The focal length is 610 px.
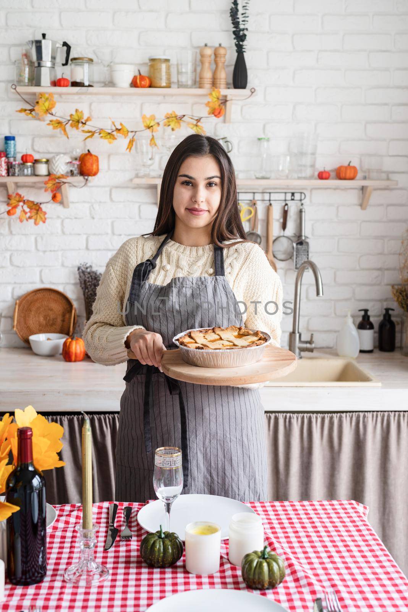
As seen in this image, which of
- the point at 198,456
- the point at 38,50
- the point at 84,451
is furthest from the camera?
the point at 38,50

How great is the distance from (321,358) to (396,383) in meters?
0.46

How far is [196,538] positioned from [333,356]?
1960 millimetres

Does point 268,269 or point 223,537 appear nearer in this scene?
point 223,537

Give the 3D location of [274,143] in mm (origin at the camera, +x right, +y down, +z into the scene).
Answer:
(345, -790, 2957)

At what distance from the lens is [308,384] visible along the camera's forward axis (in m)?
2.39

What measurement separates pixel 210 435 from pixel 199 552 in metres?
0.64

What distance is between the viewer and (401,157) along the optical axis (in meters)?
2.99

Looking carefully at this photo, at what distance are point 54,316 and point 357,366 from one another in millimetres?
1474

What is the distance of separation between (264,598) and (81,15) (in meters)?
2.67

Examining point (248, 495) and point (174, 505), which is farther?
point (248, 495)

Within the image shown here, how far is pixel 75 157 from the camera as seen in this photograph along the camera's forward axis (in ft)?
9.63

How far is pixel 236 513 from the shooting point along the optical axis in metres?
1.25

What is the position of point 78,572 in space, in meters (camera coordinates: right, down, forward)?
(-0.22, 0.47, 1.08)

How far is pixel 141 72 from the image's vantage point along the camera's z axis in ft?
9.48

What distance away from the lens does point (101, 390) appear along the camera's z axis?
7.76ft

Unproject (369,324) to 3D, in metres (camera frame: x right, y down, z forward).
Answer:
(0.81, 0.09, 3.00)

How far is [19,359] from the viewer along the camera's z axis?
2807 mm

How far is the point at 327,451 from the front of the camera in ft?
7.96

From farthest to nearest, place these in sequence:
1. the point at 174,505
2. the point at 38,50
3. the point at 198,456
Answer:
the point at 38,50 → the point at 198,456 → the point at 174,505

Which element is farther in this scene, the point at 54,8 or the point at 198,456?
the point at 54,8

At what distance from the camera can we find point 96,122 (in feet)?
9.57

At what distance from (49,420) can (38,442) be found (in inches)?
55.0
